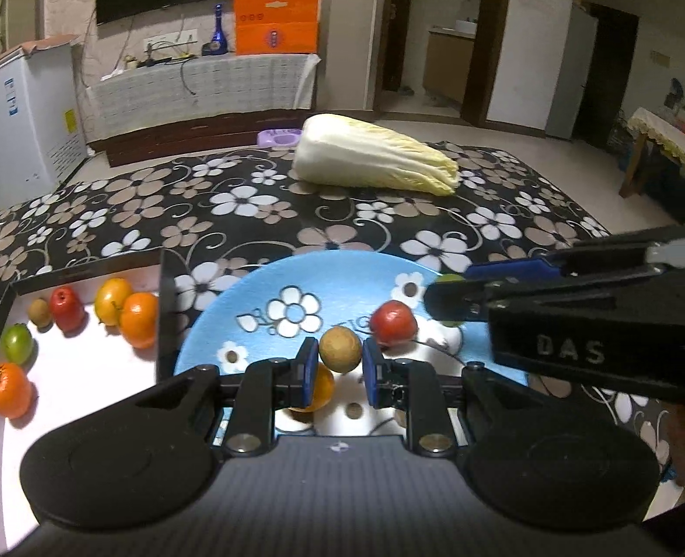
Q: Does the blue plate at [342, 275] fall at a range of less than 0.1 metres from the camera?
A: No.
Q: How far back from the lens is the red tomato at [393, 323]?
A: Roughly 0.203 metres.
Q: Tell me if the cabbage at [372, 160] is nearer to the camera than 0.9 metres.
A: Yes.
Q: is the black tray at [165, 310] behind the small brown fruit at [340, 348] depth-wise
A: Yes.
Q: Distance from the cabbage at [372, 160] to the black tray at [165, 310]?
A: Roughly 0.268 metres.
